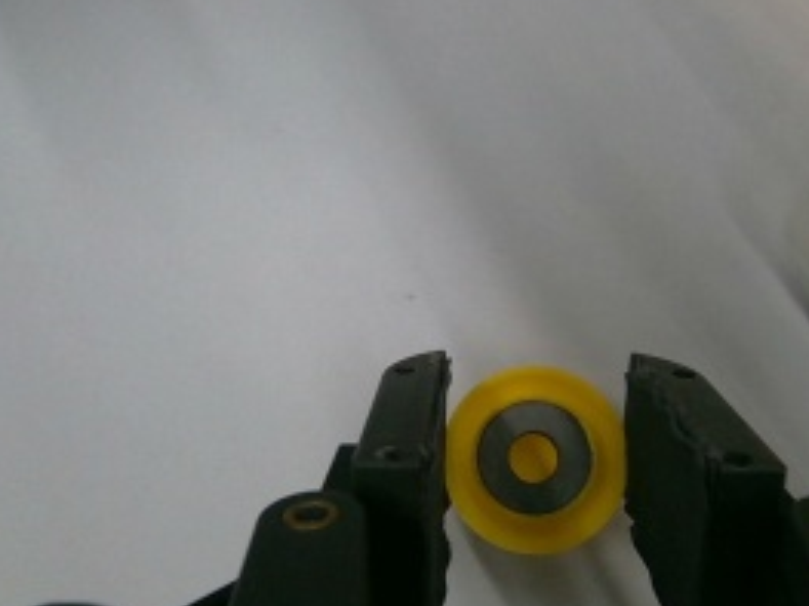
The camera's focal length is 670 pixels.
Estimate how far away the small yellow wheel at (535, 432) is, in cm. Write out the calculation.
Real size ≈ 2.5 cm
Edges: (535, 367), (535, 552)
Size in pixels = 552 − 367 = 185 px
Depth = focal length × real size ÷ size in pixels = 670 × 2.5 ÷ 185 = 9.1 cm
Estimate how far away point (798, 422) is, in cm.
12.5
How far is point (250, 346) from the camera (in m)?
0.135
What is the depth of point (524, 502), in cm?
9.0
